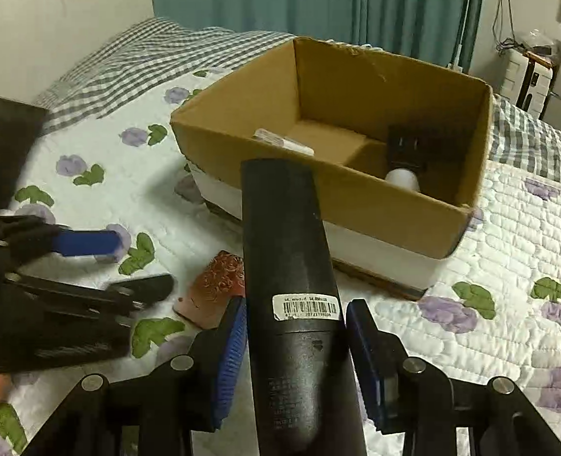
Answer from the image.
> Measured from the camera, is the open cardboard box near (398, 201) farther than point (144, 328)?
No.
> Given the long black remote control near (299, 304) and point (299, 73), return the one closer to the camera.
Looks like the long black remote control near (299, 304).
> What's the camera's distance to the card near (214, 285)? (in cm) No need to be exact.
25 centimetres.
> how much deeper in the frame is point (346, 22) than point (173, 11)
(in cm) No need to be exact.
Estimated 93 centimetres.
